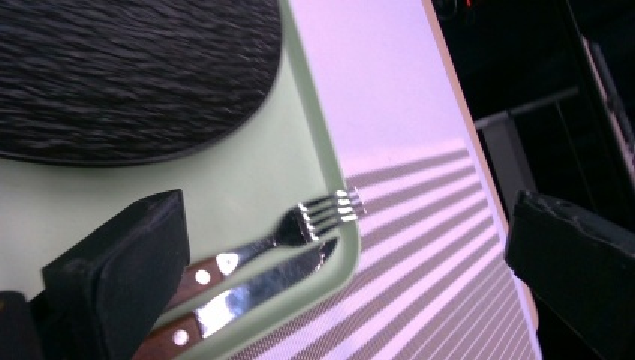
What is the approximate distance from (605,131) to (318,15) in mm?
979

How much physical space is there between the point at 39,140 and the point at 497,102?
5.664ft

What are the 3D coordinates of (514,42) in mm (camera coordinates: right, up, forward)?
(875, 605, 1433)

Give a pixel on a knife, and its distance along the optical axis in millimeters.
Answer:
(262, 285), 174 millimeters

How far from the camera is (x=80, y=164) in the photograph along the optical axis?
4.59 inches

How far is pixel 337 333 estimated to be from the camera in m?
0.208

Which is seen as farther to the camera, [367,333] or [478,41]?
[478,41]

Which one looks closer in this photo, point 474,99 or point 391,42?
point 391,42

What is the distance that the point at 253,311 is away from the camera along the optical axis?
167 mm

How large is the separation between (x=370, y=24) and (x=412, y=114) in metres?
0.103

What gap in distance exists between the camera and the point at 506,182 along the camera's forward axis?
1495 millimetres

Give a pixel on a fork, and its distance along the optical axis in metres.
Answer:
[300, 225], 0.203 metres

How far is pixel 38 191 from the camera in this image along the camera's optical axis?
0.411 feet

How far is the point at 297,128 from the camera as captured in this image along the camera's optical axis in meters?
0.224

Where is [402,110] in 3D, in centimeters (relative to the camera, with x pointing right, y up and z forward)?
(8.7, 7.1, 33.4)

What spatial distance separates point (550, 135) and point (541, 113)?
0.104m

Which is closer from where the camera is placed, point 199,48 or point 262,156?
point 199,48

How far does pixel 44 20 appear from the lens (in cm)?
13.2

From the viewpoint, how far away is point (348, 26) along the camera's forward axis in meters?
0.307
